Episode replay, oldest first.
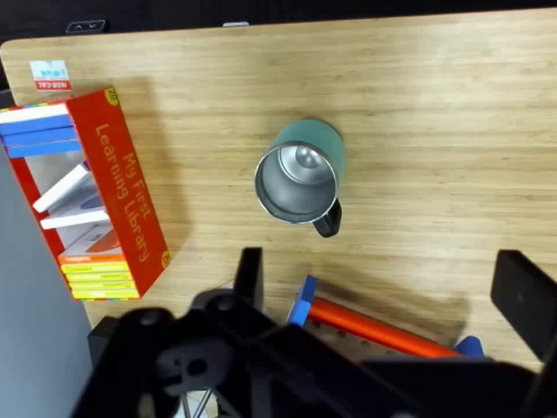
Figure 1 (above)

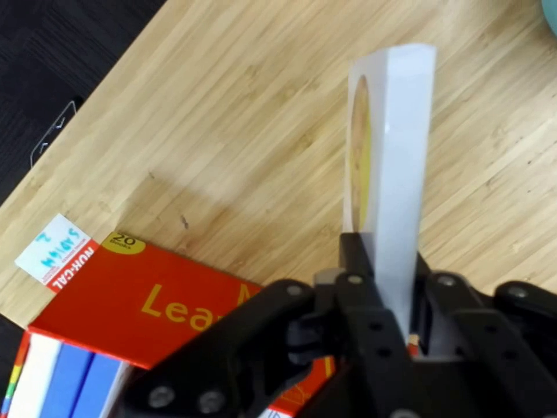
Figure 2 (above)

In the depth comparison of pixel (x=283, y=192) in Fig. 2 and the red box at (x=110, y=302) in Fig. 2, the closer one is the red box at (x=110, y=302) in Fig. 2.
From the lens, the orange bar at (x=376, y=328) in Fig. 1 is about 59 cm away.
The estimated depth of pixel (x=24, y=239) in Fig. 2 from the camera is 27 cm.
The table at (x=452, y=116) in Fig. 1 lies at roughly 47 cm from the camera.
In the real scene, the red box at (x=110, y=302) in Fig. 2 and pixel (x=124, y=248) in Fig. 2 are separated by 5 cm, point to point.
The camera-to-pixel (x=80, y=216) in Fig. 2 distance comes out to 27 cm.
